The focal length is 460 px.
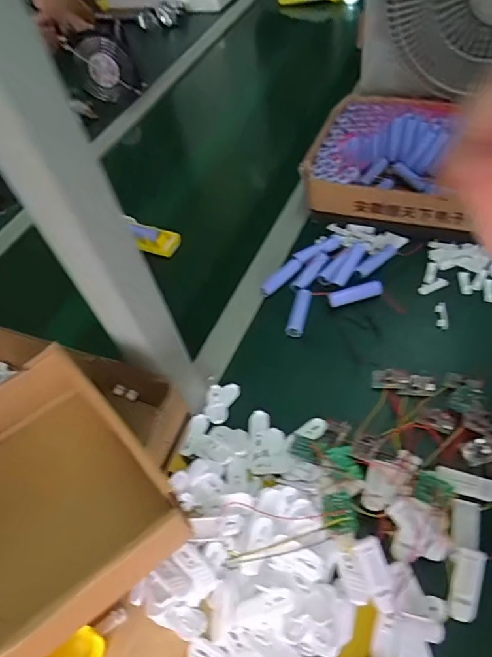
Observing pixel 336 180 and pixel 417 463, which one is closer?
pixel 417 463

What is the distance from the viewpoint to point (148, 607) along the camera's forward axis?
37.3cm

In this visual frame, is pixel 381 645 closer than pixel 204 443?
Yes

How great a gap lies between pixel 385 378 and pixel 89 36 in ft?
2.836

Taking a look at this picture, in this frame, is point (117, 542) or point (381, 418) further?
point (381, 418)

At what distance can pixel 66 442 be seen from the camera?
41.4 centimetres

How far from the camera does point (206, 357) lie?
0.756m

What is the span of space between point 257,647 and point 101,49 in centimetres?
102.8

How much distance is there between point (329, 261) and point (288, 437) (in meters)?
0.260

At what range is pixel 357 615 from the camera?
348mm

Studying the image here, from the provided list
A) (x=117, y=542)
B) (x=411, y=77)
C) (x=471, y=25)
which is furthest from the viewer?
(x=411, y=77)

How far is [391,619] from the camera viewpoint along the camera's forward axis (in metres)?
0.347

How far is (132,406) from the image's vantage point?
48.5 cm

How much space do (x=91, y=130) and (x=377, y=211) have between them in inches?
26.33

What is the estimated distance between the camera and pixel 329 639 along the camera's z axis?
33.1 cm

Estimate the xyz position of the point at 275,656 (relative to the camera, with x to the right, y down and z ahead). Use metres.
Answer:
(0.023, 0.257, 0.334)

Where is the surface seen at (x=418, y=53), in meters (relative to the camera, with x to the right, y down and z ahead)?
(0.240, -0.375, 0.662)

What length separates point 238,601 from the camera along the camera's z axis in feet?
1.171

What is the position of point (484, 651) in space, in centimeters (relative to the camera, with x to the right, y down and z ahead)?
(18.7, 25.4, 32.6)

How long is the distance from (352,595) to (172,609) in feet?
0.498

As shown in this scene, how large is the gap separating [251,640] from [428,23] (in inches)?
29.21

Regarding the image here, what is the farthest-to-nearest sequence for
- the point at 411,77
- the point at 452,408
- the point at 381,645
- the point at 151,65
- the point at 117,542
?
1. the point at 151,65
2. the point at 411,77
3. the point at 452,408
4. the point at 117,542
5. the point at 381,645

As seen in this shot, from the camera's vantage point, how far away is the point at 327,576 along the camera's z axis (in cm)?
35.7
